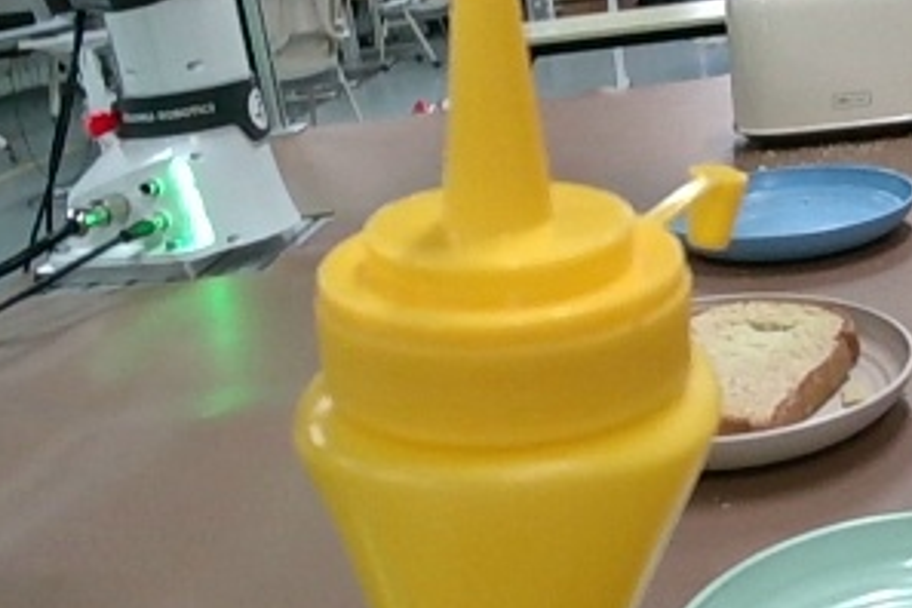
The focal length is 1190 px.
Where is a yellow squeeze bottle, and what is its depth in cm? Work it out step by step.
Pixel: (508, 409)
Opposite edges: (296, 420), (665, 535)
Span in the image = sqrt((665 - 296)**2 + (535 - 420)**2) = 387 px
True span ~ 3.6 cm
Depth = focal length * true span / span in the image = 1190 * 3.6 / 387 = 11.1 cm
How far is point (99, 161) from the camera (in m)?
1.056
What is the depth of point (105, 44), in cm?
104.8
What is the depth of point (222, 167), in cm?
104.9
